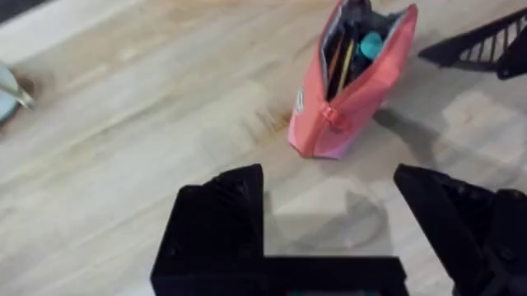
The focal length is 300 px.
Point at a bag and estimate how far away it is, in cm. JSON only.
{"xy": [350, 91], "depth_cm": 33.8}
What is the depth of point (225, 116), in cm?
43.2
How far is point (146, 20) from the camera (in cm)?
48.6
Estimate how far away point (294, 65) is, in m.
0.447
